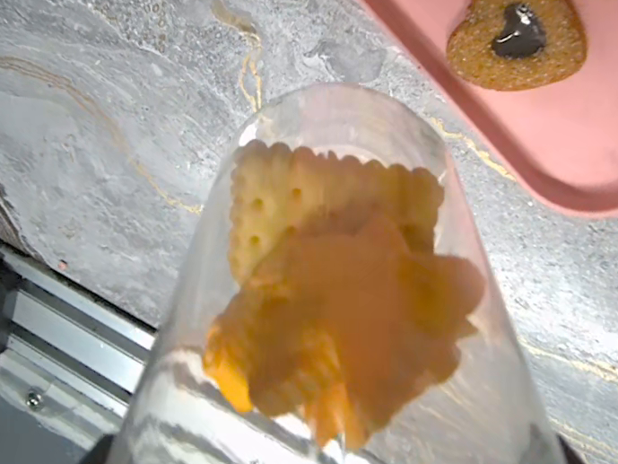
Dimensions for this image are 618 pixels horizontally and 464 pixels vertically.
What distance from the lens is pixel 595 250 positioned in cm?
25.5

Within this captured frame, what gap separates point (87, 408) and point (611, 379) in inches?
11.08

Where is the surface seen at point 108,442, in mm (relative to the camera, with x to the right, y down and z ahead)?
(-29, 28, 96)

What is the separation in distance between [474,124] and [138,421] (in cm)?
18.6

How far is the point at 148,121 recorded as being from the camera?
12.15 inches

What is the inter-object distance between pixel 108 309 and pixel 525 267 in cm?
22.7

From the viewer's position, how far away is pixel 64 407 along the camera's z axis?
38.0 cm

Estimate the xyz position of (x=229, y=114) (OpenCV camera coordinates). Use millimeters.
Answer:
(-39, -55, 292)

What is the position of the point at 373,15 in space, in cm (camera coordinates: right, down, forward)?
(2.7, -8.5, 23.9)

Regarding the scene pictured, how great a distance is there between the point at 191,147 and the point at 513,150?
0.514 ft

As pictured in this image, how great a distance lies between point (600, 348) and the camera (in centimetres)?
26.8

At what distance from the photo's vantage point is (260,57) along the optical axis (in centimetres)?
27.8

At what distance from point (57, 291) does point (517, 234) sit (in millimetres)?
257

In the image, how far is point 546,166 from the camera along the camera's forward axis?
248 millimetres

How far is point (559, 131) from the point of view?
0.241 meters

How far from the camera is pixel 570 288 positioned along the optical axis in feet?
0.865

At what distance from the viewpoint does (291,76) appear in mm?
276
